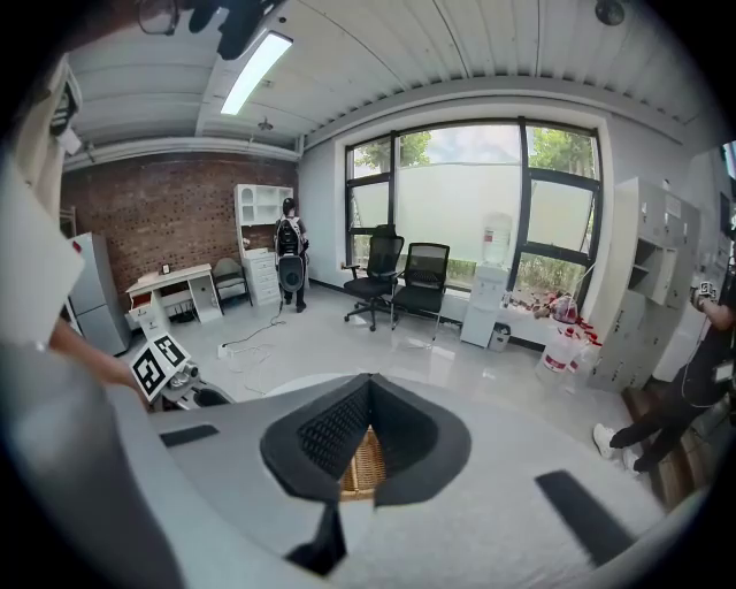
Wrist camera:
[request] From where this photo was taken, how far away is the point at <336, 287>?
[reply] 10.7 ft
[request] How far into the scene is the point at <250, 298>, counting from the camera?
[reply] 8.2 ft
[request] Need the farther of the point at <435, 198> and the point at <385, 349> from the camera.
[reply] the point at <435, 198>
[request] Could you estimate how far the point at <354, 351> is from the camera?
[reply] 5.4 ft
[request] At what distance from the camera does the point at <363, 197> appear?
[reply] 9.0 ft
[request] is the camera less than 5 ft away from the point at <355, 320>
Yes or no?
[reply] no
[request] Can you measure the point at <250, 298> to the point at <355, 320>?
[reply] 5.9 ft
